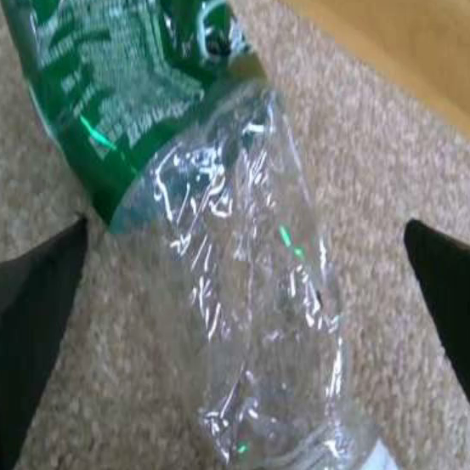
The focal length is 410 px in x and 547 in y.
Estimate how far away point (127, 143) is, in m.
0.10
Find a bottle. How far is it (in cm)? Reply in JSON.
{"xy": [160, 107], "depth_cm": 9.9}
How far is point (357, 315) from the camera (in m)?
0.15
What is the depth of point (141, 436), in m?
0.11
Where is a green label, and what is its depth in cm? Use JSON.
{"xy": [128, 37], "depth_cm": 10.2}
